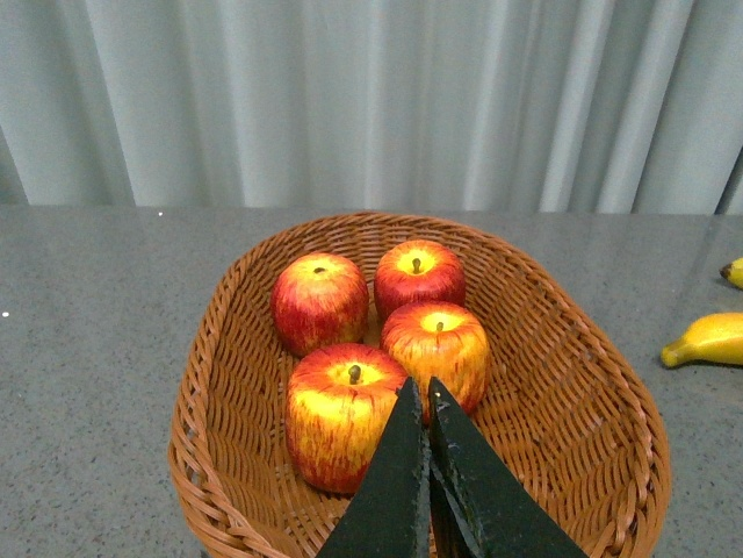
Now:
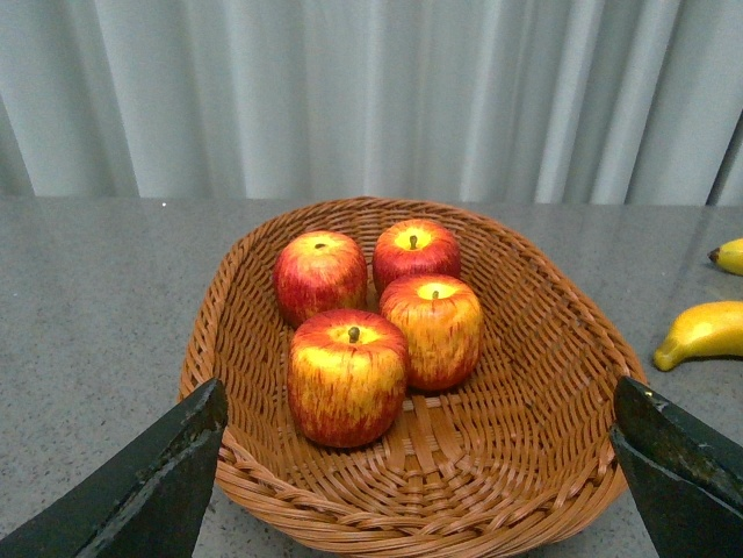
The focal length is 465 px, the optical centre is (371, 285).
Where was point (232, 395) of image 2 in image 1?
[227, 438]
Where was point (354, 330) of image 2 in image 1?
[355, 369]
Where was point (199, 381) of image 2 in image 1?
[191, 428]
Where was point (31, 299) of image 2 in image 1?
[22, 319]
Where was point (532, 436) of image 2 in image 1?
[540, 477]
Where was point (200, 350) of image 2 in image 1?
[193, 390]
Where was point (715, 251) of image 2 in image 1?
[727, 268]
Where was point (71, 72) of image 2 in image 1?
[64, 79]
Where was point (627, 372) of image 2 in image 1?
[643, 417]
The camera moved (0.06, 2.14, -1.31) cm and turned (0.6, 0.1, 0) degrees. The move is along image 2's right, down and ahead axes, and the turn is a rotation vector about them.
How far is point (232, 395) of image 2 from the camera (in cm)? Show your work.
Same point in image 1: (227, 438)
Lens distortion: small
Corrected for the turn = (227, 438) rotated by (-0.6, -0.1, 0) degrees = (226, 444)
Disparity in y = 444 - 395 = 49 px
Pixels from centre = 444 - 285 = 159 px
Depth = (focal length * move down - pixels from centre * move ahead) / disparity = (465 * 2.14 - 159 * (-1.31)) / 49 = (995.1 - (-208.29)) / 49 = 1203.39 / 49 = 24.6 cm
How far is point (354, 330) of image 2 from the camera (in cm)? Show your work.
Same point in image 1: (355, 369)
Lens distortion: small
Corrected for the turn = (355, 369) rotated by (-0.6, -0.1, 0) degrees = (354, 374)
Disparity in y = 374 - 330 = 44 px
Pixels from centre = 374 - 285 = 89 px
Depth = (focal length * move down - pixels from centre * move ahead) / disparity = (465 * 2.14 - 89 * (-1.31)) / 44 = (995.1 - (-116.59)) / 44 = 1111.69 / 44 = 25.3 cm
